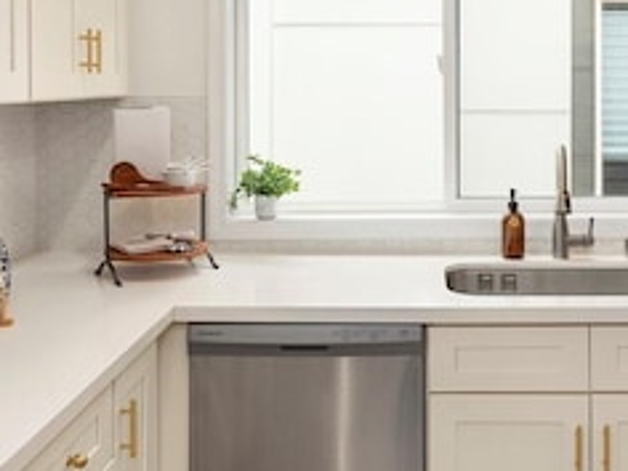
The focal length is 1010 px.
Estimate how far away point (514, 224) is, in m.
3.172
